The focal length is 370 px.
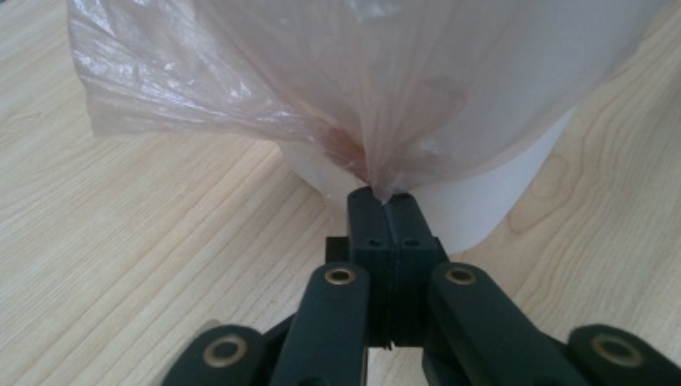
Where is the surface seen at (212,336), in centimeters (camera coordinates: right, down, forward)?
(-2.1, 2.4, 6.0)

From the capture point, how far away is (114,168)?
0.20 meters

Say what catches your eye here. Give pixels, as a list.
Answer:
- thin pink plastic bag (334,95)

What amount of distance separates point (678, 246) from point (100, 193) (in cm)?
26.3

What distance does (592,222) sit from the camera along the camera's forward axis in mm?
146

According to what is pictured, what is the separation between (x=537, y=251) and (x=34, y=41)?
0.38 m

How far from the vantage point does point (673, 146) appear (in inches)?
6.23

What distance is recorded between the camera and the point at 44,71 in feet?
0.87

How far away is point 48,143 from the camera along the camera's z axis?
0.22 m

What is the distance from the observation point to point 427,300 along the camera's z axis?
0.242 feet

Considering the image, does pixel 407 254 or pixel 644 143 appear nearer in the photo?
pixel 407 254

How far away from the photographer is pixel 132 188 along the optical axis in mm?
194

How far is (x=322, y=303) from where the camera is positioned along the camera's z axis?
0.213 ft

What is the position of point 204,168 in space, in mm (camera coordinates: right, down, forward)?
(-72, -13, 193)

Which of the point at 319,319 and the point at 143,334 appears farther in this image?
the point at 143,334

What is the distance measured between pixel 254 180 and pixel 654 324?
17.0cm

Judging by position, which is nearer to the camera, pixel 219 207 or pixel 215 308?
pixel 215 308

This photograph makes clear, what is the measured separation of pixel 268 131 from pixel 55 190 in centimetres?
15.1
